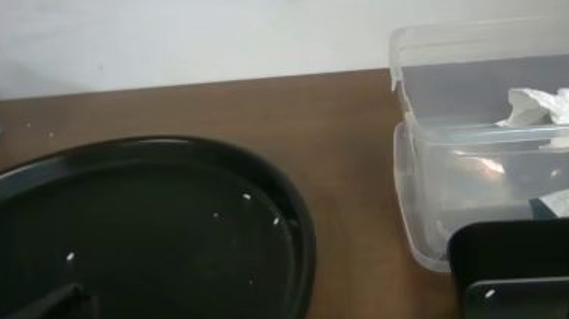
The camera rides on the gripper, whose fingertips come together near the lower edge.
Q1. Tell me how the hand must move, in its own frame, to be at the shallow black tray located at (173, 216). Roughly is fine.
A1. 0.13 m left; 0.15 m down; 0.26 m forward

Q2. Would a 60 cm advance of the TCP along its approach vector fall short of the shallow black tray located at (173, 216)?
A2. nope

